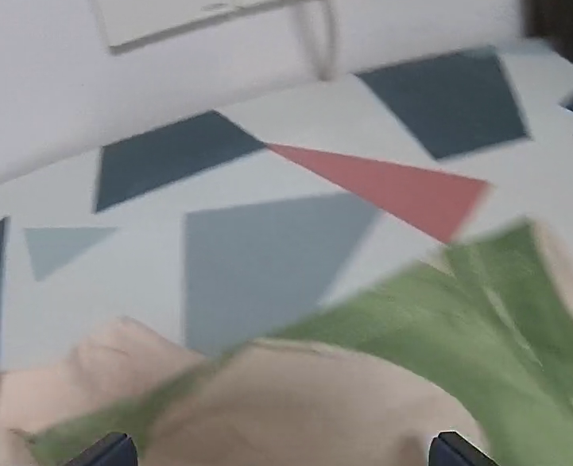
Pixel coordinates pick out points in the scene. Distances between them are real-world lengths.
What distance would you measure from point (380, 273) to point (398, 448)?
0.325ft

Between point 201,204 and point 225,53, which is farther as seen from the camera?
point 225,53

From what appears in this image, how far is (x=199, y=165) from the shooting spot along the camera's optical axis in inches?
13.99

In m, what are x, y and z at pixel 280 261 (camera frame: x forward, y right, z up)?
(0.282, -0.003, -0.013)

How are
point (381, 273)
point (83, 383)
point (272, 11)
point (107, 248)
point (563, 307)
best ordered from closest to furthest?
point (563, 307), point (83, 383), point (381, 273), point (107, 248), point (272, 11)

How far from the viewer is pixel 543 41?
41.1 cm

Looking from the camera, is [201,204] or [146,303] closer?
[146,303]

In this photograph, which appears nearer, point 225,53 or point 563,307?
point 563,307

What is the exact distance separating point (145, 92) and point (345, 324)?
0.249 m

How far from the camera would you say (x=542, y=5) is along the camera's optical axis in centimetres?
39.8

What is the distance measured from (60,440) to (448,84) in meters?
0.312

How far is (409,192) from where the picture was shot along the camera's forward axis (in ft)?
0.996

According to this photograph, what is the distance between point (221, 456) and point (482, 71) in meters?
0.315

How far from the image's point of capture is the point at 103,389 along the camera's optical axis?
8.69 inches

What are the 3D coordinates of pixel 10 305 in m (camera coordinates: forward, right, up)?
(0.295, -0.147, -0.036)

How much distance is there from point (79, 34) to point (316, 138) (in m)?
0.166

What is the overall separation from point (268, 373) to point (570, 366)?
0.338 ft

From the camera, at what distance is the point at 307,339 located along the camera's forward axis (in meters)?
0.210

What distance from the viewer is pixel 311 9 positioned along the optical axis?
0.383 m

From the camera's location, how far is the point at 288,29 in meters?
0.388

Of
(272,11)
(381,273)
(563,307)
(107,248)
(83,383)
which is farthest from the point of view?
(272,11)

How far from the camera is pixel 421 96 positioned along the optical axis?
37.3 centimetres

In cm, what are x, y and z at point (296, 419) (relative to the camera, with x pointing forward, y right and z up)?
(18.6, 0.3, -5.9)
